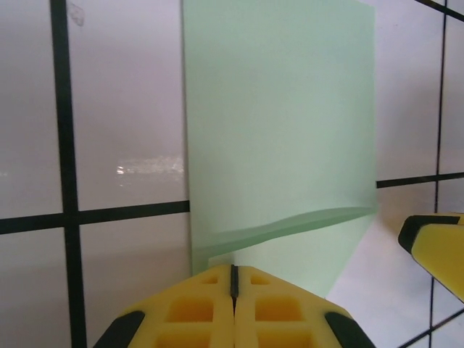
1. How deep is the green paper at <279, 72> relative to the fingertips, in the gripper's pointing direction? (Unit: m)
approx. 0.050 m
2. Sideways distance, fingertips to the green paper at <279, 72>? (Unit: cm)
right 1.8 cm
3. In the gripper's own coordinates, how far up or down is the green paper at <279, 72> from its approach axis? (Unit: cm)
up 5.9 cm
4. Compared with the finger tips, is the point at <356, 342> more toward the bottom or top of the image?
bottom
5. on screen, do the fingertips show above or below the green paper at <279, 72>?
below
